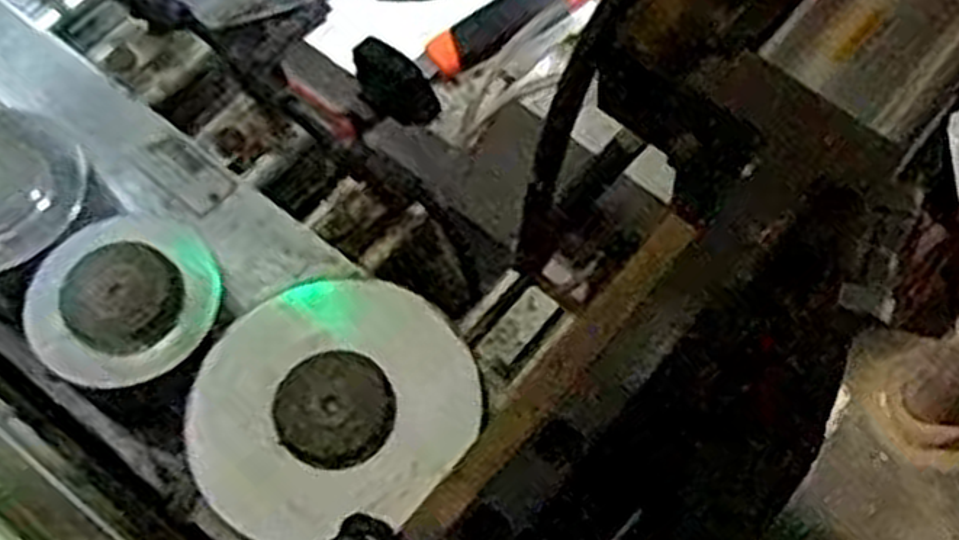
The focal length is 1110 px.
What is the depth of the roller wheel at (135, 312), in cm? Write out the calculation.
Edges: (24, 301), (222, 301)
Real span ≈ 7.0 cm
Apparent span = 222 − 24 = 198 px
Distance from the camera = focal length × real span / apparent span = 1110 × 7.0 / 198 = 39.2 cm
